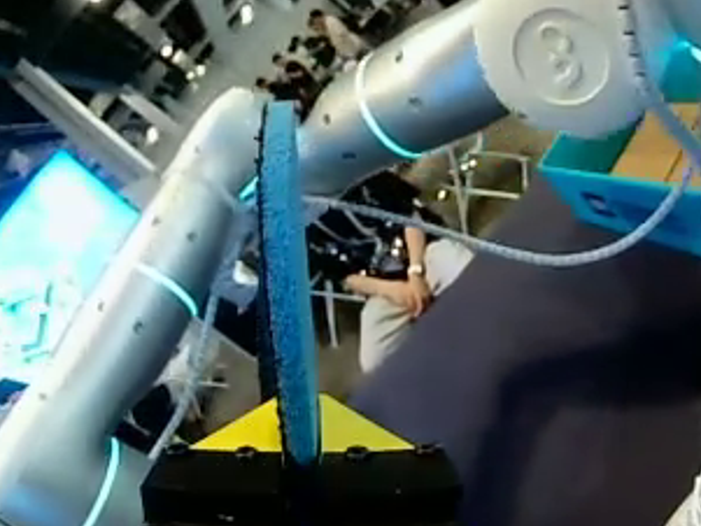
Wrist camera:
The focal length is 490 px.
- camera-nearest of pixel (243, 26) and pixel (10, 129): pixel (10, 129)
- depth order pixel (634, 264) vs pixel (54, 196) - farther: pixel (54, 196)
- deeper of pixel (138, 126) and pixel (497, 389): pixel (138, 126)
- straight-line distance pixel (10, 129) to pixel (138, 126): 2.2 m
